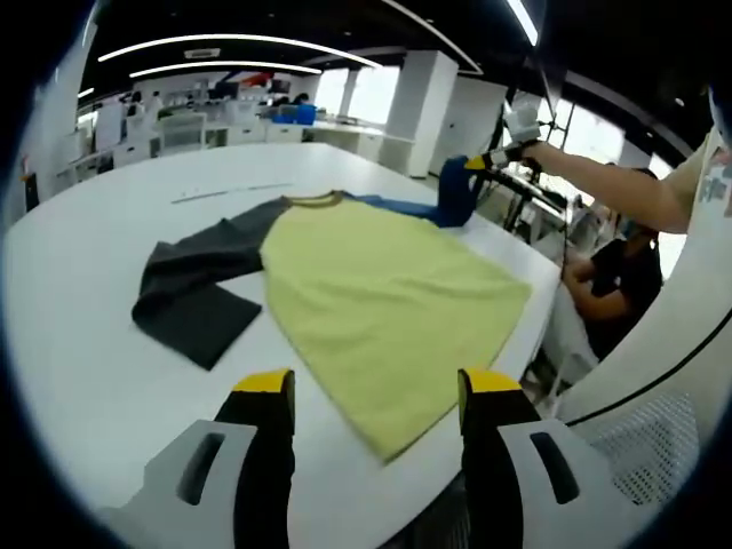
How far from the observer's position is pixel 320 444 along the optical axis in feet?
0.440

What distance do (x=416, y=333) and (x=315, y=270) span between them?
0.452ft

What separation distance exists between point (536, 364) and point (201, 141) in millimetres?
2728

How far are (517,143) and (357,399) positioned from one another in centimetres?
48.4

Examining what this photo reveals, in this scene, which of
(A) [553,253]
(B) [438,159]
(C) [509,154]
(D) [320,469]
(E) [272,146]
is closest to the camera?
(D) [320,469]

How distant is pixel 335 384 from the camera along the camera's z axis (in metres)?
0.176

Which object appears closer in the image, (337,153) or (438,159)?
(337,153)

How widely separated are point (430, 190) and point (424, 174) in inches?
159.98

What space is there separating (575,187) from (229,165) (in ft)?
2.796

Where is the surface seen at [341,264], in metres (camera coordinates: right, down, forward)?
(-0.043, -0.008, 0.304)

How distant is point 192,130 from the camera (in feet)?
4.517

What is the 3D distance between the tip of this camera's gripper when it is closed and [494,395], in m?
0.067

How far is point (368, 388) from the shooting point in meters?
0.179

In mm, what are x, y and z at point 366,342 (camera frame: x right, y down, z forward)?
(-8, 65, 217)

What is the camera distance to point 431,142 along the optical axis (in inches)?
156.83

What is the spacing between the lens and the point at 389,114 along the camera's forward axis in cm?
380.1

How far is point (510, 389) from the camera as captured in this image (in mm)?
81

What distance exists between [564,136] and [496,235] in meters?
1.343

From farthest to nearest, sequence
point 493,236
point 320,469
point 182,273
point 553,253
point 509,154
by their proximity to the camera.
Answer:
point 553,253, point 493,236, point 509,154, point 182,273, point 320,469

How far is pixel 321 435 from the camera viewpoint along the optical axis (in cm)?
14.0

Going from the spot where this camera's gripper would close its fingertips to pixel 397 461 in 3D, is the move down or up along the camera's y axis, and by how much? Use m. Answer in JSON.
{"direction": "down", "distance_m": 0.084}

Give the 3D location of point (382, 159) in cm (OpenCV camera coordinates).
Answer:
(12.4, -204.8, 413.7)

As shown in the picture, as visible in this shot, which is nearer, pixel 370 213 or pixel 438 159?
pixel 370 213

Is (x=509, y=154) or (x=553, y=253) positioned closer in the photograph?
(x=509, y=154)

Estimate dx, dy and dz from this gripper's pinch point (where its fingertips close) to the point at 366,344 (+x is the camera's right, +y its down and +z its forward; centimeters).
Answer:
(-0.6, 1.7, 9.1)

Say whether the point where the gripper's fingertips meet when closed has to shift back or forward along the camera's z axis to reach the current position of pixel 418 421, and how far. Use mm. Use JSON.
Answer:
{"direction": "forward", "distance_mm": 37}

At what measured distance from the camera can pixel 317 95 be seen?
519.8 cm
